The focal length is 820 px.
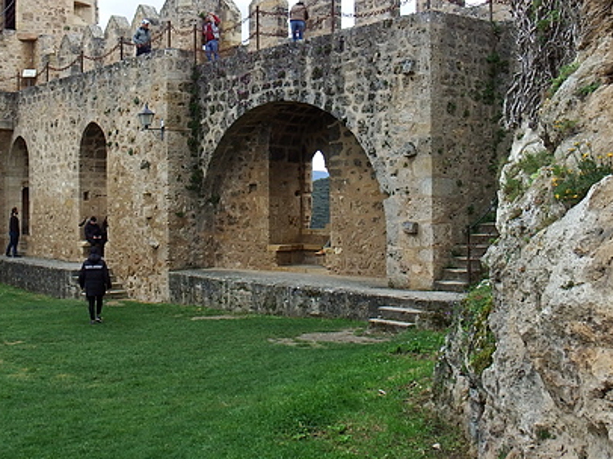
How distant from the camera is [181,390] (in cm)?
763

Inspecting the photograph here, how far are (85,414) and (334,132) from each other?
31.4 ft

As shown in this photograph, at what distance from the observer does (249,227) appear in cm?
1619

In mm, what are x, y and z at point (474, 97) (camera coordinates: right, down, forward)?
(2427, -1942, 12322)

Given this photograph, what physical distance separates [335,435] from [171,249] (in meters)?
9.91

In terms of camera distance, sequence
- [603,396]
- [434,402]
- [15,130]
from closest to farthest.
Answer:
1. [603,396]
2. [434,402]
3. [15,130]

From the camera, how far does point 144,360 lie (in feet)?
29.9

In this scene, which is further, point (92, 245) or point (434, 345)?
point (92, 245)

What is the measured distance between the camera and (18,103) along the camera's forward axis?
68.1ft

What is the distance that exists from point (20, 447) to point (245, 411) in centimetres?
177

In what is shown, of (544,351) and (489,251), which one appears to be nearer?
(544,351)

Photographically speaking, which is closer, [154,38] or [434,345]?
[434,345]

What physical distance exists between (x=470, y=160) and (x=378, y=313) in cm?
285

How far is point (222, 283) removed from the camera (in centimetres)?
1381

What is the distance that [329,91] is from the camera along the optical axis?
13048 mm

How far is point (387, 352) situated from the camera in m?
8.72

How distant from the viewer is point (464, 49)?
12178mm

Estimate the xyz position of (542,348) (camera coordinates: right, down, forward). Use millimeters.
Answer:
(1021, 515, 3778)

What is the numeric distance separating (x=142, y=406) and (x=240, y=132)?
907 centimetres

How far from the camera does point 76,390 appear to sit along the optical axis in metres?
7.72

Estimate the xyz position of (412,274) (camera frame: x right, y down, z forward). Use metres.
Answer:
(1.49, 0.63, 12.03)

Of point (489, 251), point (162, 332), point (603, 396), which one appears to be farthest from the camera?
point (162, 332)

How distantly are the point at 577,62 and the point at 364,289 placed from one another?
7.45 m
